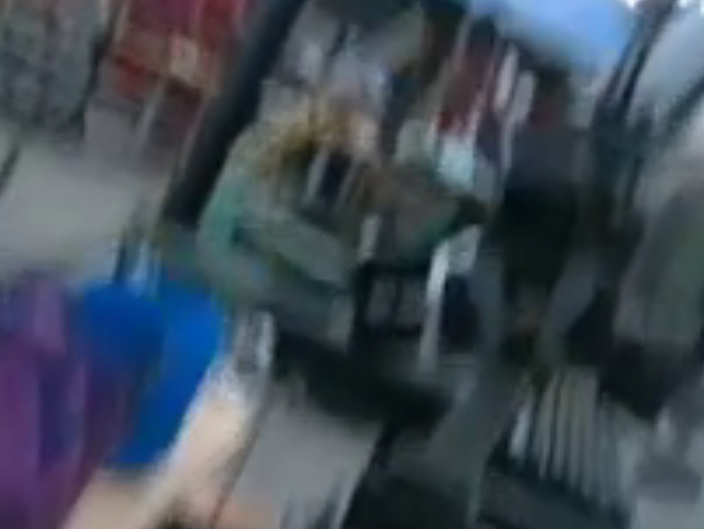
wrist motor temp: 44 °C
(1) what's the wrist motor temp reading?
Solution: 44 °C
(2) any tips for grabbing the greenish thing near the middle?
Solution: Hold still, get a sharper image first
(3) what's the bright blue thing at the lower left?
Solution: Too blurred to identify, it just looks like a smooth, solid blue shape.
(4) How much farther from the camera is the point at (141, 117) than the point near (8, 415) (metres)?
Solution: 4.9
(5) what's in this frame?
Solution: A heavily motion-blurred, tilted view of a cluttered space, with purple and bright blue shapes at lower left, a greenish shape near the middle and many dark and grey items around it.
